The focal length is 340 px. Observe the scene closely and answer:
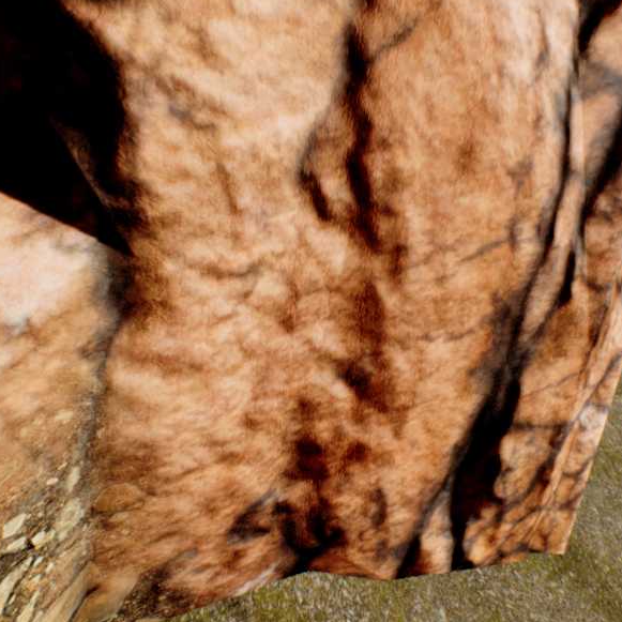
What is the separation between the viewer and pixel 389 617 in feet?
14.7

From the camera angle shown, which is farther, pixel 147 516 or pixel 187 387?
pixel 147 516

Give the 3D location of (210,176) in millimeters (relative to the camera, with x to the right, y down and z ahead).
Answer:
(-648, -871, 2182)

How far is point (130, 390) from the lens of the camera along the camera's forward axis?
2.48 meters

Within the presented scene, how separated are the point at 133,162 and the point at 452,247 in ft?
8.99

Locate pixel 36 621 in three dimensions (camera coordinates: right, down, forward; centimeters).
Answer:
(-194, 219, 251)

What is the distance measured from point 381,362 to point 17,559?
2970mm

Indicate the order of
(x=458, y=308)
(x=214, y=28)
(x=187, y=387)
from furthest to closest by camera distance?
1. (x=458, y=308)
2. (x=187, y=387)
3. (x=214, y=28)

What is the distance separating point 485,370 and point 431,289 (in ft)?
4.54

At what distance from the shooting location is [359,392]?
11.5 feet

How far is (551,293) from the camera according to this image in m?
3.93

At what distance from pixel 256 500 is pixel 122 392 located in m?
1.84

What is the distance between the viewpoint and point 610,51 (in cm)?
347

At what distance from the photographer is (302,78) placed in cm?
225

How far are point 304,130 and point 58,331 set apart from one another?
77.8 inches

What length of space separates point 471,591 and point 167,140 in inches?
263

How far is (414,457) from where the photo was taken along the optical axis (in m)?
4.09

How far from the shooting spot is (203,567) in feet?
11.7

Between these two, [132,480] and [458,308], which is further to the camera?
[458,308]

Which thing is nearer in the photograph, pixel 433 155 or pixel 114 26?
pixel 114 26

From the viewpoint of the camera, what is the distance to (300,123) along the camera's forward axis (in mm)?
2350

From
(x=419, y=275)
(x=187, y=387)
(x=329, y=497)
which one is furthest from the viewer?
(x=329, y=497)

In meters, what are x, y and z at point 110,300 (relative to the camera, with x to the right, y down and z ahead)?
(-1.20, -0.07, 2.06)
